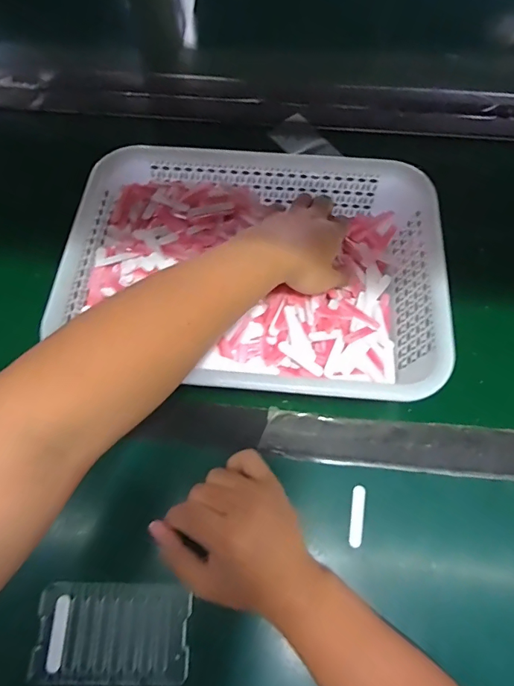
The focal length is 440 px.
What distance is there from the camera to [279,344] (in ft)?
1.389

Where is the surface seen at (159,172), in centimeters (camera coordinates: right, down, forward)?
(-11.0, -19.1, 48.9)

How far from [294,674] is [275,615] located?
0.091 metres

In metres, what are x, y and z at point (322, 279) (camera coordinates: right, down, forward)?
(0.063, -0.061, 0.414)

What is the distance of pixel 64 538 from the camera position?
40.8 cm

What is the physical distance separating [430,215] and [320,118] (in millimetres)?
260

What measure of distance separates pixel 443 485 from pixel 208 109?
1.862 ft

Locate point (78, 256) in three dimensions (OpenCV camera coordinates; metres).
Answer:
(-0.175, -0.085, 0.426)

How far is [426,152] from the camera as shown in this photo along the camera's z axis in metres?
0.584

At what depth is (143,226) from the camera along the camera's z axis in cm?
46.5

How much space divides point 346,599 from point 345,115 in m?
0.582

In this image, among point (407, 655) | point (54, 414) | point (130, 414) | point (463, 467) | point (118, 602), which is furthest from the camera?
point (463, 467)

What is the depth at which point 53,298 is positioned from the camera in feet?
1.307

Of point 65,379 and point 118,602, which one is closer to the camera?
point 65,379

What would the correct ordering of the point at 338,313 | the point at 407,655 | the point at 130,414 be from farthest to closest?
the point at 338,313 → the point at 407,655 → the point at 130,414

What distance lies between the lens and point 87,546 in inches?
16.72

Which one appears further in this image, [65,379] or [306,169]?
[306,169]

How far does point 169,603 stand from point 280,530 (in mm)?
120

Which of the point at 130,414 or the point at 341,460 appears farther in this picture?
the point at 341,460

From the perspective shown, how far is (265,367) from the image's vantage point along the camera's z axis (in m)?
0.413

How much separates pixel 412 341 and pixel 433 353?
4.2 centimetres

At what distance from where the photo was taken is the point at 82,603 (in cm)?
35.7

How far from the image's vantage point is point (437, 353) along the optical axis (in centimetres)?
37.9
